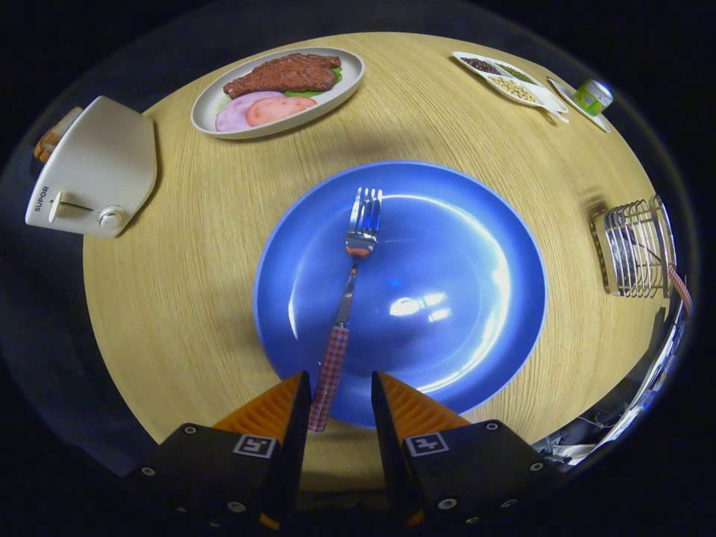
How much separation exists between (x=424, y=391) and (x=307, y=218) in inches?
6.89

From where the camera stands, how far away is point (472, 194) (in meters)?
0.157

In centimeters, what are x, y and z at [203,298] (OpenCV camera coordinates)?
(-13.8, 3.0, 18.8)

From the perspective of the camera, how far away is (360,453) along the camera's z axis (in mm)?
173

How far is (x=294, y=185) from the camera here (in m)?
0.189

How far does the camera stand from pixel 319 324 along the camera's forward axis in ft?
0.572

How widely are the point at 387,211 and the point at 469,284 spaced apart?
0.087 m

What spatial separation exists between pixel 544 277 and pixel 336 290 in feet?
0.511

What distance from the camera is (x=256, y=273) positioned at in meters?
0.156

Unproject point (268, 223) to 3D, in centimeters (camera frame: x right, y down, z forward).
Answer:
(-7.3, -4.3, 18.8)

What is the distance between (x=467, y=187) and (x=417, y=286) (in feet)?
0.298

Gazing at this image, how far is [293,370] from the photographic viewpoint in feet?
0.532

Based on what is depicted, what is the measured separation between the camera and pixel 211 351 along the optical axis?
0.610ft

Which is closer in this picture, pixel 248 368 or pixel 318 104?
pixel 318 104

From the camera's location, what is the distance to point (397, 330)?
17.2 centimetres

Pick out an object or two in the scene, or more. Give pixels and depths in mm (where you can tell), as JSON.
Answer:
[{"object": "round wooden table", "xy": [185, 261], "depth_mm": 191}, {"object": "big blue plate", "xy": [453, 261], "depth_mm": 171}, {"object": "divided snack tray", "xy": [509, 78]}, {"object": "white toaster", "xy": [95, 171]}, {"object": "small green jar", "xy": [594, 97]}, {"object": "wire cutlery holder", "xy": [636, 250]}]

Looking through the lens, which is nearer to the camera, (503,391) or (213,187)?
(503,391)
